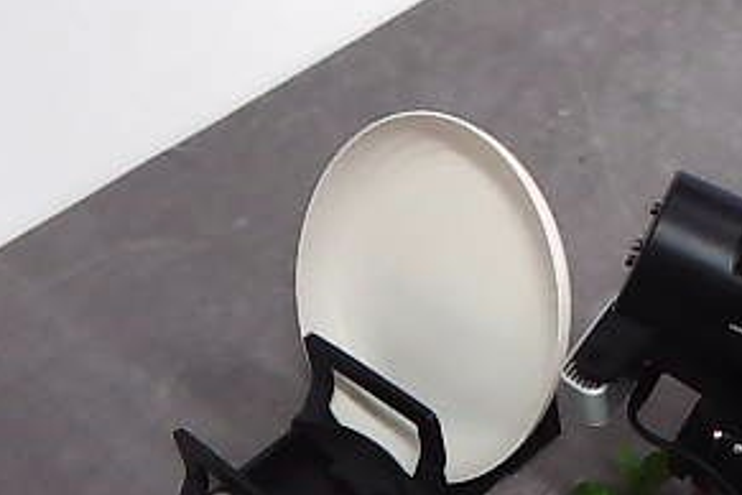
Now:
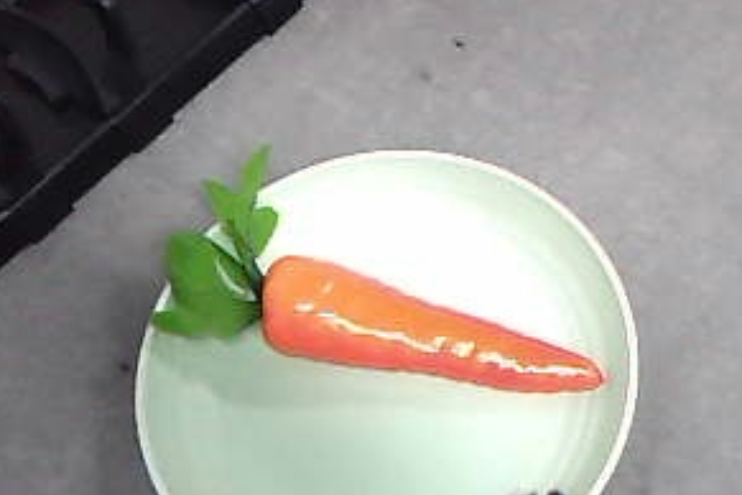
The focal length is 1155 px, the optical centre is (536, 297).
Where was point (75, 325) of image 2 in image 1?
out of view
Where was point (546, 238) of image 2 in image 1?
out of view
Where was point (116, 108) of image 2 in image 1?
out of view
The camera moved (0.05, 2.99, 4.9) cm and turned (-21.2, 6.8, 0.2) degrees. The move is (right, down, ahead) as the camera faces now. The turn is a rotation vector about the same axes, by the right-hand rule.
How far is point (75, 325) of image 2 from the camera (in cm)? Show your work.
In image 1: out of view, so can't triangulate
Estimated depth ≈ 50.1 cm
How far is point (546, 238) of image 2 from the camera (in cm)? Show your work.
In image 1: out of view, so can't triangulate
Estimated depth ≈ 49.3 cm
